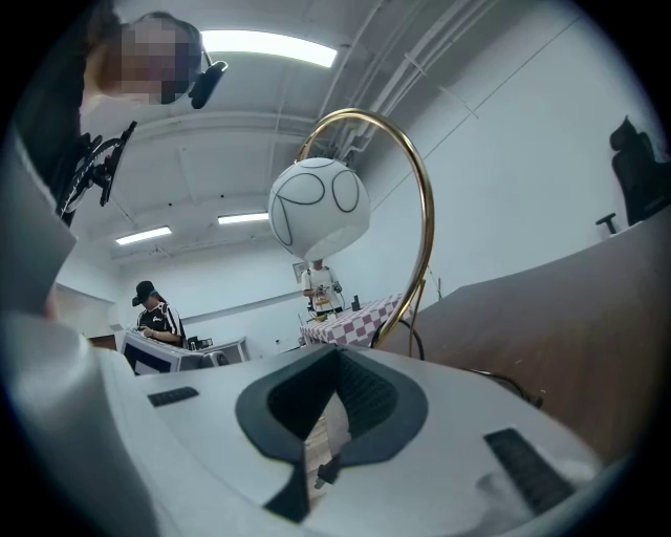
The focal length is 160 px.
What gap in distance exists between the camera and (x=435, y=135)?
1.329 meters

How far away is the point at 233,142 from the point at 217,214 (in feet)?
5.385

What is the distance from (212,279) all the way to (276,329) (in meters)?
1.867

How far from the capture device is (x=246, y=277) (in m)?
3.396

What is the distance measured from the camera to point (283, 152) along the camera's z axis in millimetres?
2182

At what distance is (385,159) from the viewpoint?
2023mm

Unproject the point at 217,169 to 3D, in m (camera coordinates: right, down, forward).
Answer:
(-1.903, -1.541, 1.921)

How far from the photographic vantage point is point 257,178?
2461mm

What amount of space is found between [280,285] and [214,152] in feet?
9.884

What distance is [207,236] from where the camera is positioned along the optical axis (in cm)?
294.0

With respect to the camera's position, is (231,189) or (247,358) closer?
(231,189)

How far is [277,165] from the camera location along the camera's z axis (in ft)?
7.789

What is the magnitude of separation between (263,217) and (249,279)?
1583 millimetres

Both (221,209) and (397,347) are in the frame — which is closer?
(397,347)

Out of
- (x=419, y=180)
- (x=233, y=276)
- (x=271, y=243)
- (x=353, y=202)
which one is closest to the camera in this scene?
(x=419, y=180)

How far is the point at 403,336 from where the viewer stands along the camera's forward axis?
433mm

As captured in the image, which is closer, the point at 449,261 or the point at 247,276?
the point at 449,261

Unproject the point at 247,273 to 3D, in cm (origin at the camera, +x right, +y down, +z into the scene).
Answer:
(-210.7, 16.9, 343.9)

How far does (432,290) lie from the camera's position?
189.7cm

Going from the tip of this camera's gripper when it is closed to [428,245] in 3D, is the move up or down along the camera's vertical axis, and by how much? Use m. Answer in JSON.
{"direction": "up", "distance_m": 0.067}

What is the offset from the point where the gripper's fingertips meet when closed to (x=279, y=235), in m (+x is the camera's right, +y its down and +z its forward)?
(-0.055, -0.086, 0.057)

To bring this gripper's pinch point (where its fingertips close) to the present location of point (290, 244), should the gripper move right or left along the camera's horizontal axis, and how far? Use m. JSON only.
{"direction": "left", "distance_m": 0.043}

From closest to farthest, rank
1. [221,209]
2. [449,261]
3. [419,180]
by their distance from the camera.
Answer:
[419,180] → [449,261] → [221,209]

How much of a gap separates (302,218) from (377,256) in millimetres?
2593

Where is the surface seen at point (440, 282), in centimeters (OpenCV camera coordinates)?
(130.8, 20.9, 177.6)

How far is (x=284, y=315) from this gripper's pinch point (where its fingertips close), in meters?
3.868

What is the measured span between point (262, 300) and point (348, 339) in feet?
9.910
